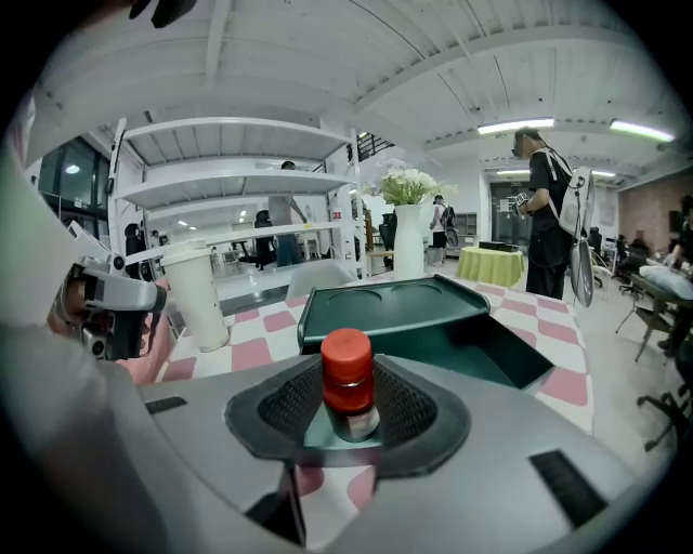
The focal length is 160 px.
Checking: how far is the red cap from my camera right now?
About 3.8 inches
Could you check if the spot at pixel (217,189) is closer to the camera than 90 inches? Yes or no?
Yes
